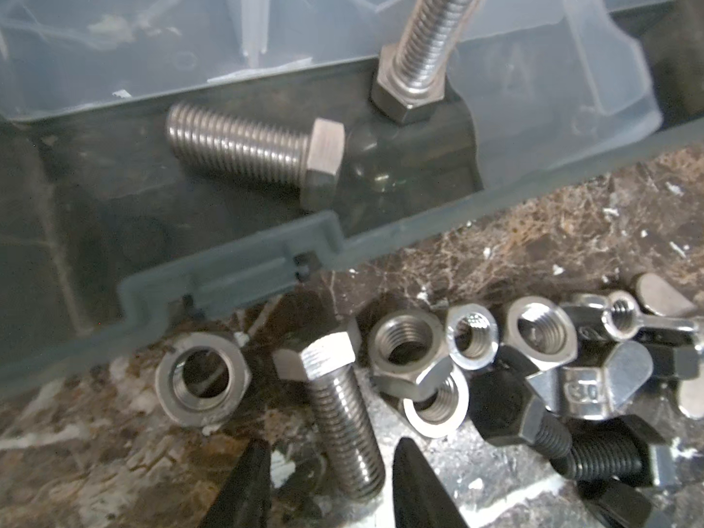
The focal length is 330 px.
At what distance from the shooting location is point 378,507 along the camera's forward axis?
0.109 meters

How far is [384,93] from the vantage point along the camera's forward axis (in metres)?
0.114

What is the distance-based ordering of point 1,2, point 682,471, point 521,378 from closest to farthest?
1. point 1,2
2. point 521,378
3. point 682,471

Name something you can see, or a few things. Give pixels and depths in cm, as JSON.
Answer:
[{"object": "marble table", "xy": [18, 462], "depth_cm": 8.2}, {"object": "silver screw", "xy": [337, 411], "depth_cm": 9.2}]

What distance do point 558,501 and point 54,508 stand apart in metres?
0.169

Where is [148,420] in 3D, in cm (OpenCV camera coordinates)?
(-6.1, 4.3, 9.2)

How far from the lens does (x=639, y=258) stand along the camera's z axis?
0.155 m

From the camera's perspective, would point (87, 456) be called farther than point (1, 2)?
Yes

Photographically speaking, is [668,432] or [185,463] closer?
[185,463]

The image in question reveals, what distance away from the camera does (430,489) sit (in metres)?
0.073

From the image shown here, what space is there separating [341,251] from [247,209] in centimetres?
5.4

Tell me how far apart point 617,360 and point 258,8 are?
16.0 centimetres

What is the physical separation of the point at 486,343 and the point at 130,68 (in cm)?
13.6

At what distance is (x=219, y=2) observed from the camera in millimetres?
80

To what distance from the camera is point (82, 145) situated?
0.093m

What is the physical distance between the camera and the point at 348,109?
12.0 cm

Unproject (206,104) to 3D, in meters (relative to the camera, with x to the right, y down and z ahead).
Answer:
(-0.047, -0.048, 0.104)

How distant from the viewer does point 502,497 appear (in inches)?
4.81
